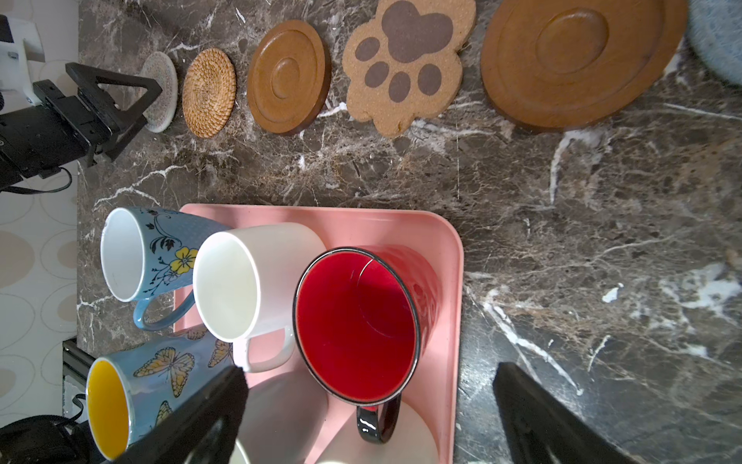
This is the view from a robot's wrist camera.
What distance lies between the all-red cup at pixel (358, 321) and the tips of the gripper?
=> 5.4 in
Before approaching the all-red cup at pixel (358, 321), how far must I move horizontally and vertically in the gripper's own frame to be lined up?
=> left: 0.3 in, down: 3.2 in
